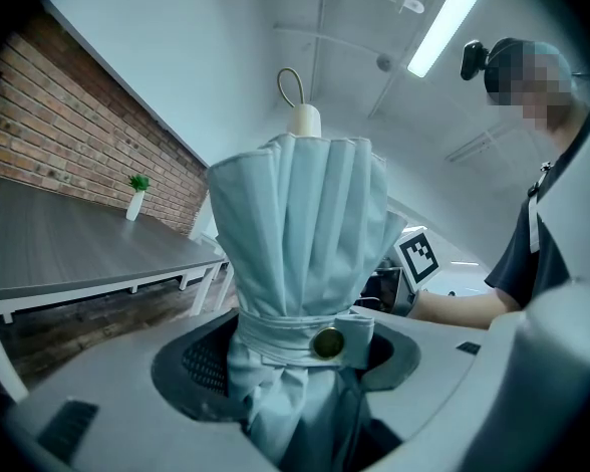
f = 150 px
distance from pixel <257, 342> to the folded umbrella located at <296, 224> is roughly 69mm
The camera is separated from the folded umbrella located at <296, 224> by 74mm.
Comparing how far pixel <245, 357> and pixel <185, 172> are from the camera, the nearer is pixel <245, 357>.
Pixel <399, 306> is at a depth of 139mm.
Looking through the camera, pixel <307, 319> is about 71mm away.
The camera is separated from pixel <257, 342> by 72mm.
